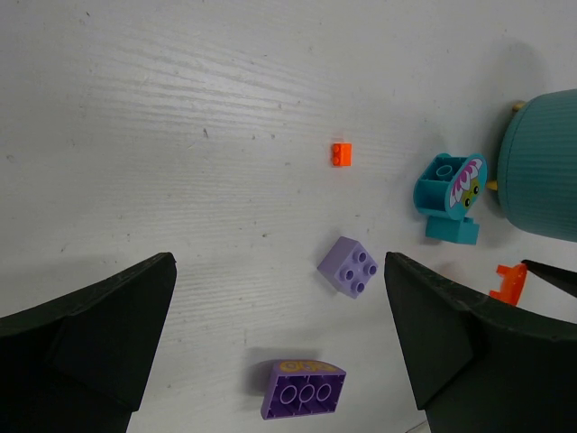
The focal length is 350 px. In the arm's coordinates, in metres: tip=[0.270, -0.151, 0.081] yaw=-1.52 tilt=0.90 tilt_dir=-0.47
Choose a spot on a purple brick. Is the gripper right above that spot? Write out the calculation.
Purple brick: at (347, 266)
Where the gripper would land: (215, 234)
Offset right in the picture ≈ 0.090 m
Offset up in the picture ≈ -0.030 m
Picture right, in the arm's axes = (cos(yaw), sin(yaw)) = (cos(-1.52), sin(-1.52)) = (0.051, -0.999)
Picture up, in the arm's axes = (-sin(yaw), cos(yaw)) = (0.999, 0.051)
Move = offset right × picture right + offset up × picture up = 0.090 × (0.051, -0.999) + (-0.030) × (0.999, 0.051) = (-0.025, -0.091) m
Target = tip + move = (0.270, -0.151) + (-0.025, -0.091) = (0.245, -0.242) m
Length of the move = √((-0.025)² + (-0.091)²) = 0.094 m
Lined up (within 0.02 m)? 0.094 ≥ 0.02, so no
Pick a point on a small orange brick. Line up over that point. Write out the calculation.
Small orange brick: at (341, 149)
Where the gripper would land: (215, 234)
Offset right in the picture ≈ 0.090 m
Offset up in the picture ≈ 0.052 m
Picture right, in the arm's axes = (cos(yaw), sin(yaw)) = (cos(-1.52), sin(-1.52)) = (0.051, -0.999)
Picture up, in the arm's axes = (-sin(yaw), cos(yaw)) = (0.999, 0.051)
Move = offset right × picture right + offset up × picture up = 0.090 × (0.051, -0.999) + 0.052 × (0.999, 0.051) = (0.057, -0.087) m
Target = tip + move = (0.270, -0.151) + (0.057, -0.087) = (0.327, -0.238) m
Length of the move = √(0.057² + (-0.087)²) = 0.104 m
Lined up already (within 0.02 m)? 0.104 ≥ 0.02, so no
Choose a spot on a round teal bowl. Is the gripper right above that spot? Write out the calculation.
Round teal bowl: at (537, 155)
Where the gripper would land: (215, 234)
Offset right in the picture ≈ 0.280 m
Offset up in the picture ≈ 0.050 m
Picture right, in the arm's axes = (cos(yaw), sin(yaw)) = (cos(-1.52), sin(-1.52)) = (0.051, -0.999)
Picture up, in the arm's axes = (-sin(yaw), cos(yaw)) = (0.999, 0.051)
Move = offset right × picture right + offset up × picture up = 0.280 × (0.051, -0.999) + 0.050 × (0.999, 0.051) = (0.064, -0.277) m
Target = tip + move = (0.270, -0.151) + (0.064, -0.277) = (0.334, -0.428) m
Length of the move = √(0.064² + (-0.277)²) = 0.284 m
Lined up (within 0.02 m)? 0.284 ≥ 0.02, so no
